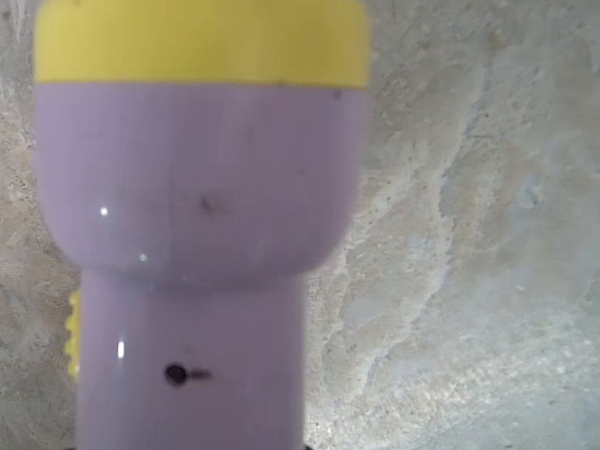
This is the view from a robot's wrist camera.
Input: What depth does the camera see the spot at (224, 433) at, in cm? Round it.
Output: About 7 cm.
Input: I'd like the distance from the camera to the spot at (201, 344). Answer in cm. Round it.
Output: About 7 cm from the camera.
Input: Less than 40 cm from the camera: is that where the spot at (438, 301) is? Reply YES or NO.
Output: YES
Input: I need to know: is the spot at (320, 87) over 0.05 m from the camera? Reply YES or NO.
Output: YES
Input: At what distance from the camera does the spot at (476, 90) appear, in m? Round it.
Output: Around 0.19 m.
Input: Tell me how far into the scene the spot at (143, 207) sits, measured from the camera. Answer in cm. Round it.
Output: The spot at (143, 207) sits about 6 cm away.
